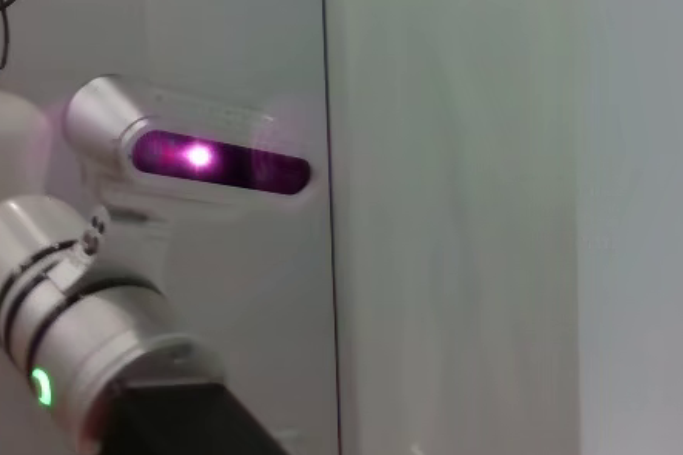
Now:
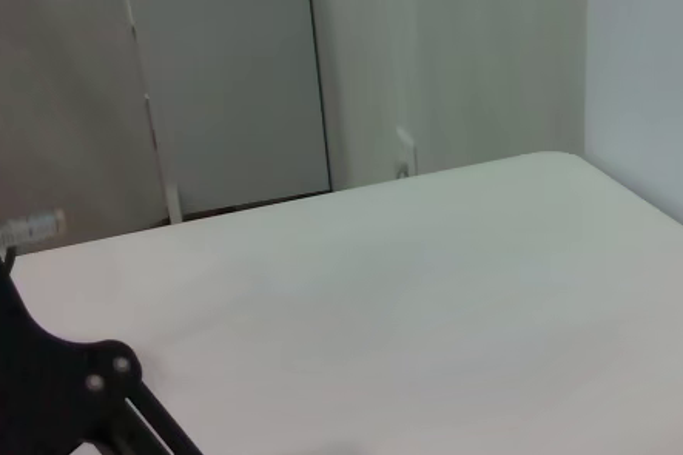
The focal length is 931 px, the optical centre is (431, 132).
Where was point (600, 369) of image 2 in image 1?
out of view
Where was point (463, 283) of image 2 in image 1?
out of view
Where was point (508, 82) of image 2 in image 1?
[518, 400]
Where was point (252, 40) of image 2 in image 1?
[276, 347]
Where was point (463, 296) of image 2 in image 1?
out of view
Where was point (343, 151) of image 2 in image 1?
out of view
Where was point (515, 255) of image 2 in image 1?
out of view
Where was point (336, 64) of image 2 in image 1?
[356, 373]
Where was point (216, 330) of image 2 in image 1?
out of view
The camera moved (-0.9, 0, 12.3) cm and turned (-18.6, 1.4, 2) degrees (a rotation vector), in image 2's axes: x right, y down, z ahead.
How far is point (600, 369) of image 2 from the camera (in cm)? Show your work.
In image 1: out of view, so can't triangulate
Depth ≈ 51.6 cm
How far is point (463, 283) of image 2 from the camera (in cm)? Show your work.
In image 1: out of view, so can't triangulate
Depth ≈ 60.6 cm
